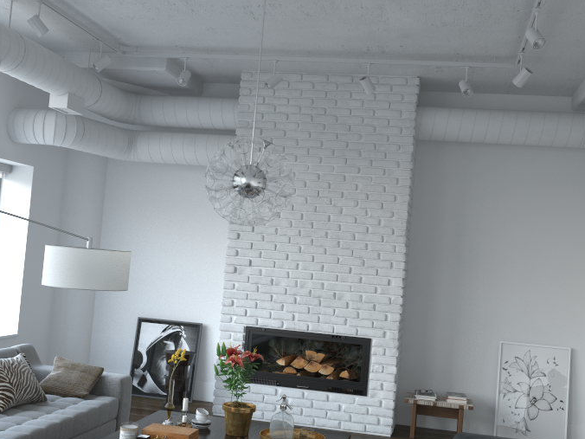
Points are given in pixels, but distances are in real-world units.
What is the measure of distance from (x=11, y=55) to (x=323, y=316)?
11.1 ft

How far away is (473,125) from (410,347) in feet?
7.14

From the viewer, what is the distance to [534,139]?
6.83m

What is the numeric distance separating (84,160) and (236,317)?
2.35 m

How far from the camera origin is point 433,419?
7243 mm

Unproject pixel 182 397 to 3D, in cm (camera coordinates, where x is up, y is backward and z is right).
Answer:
(-159, -689, -99)

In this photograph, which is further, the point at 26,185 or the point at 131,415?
the point at 26,185

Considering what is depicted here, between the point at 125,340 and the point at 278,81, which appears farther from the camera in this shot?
the point at 125,340

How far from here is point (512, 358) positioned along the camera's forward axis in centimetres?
712

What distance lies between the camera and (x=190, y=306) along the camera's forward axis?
7.80m

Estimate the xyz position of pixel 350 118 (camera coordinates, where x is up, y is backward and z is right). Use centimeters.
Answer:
(92, -700, 53)

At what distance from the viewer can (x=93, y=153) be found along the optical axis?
7283 millimetres

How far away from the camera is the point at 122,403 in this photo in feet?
18.3

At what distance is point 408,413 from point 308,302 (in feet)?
4.90

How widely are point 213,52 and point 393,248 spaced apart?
234cm

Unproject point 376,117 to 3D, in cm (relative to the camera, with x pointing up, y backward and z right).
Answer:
(93, -696, 77)

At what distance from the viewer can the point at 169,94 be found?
7.99 meters

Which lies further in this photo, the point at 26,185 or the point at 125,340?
the point at 125,340

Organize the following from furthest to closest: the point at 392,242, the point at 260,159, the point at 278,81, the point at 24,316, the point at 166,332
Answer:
the point at 166,332 → the point at 24,316 → the point at 392,242 → the point at 278,81 → the point at 260,159

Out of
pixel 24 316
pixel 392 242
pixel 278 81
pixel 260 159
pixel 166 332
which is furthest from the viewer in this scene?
pixel 166 332

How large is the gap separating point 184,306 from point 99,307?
36.3 inches

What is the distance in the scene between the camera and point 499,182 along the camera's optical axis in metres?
7.28

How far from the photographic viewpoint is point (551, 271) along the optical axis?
713 centimetres
